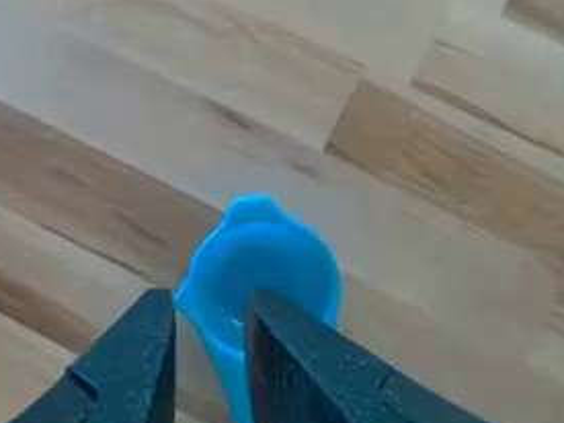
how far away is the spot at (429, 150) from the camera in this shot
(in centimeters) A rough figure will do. 31 cm.
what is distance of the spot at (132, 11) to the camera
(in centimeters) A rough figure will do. 31 cm.
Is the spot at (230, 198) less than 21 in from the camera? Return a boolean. True
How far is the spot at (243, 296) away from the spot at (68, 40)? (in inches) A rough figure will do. 6 in.
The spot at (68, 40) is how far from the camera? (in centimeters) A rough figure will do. 30 cm.
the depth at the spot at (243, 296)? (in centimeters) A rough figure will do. 28 cm.
